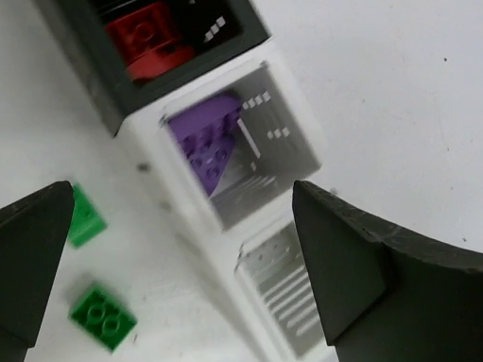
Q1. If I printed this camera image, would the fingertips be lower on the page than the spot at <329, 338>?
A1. no

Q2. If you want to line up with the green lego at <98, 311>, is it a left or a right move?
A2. left

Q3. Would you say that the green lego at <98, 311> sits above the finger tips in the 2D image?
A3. no

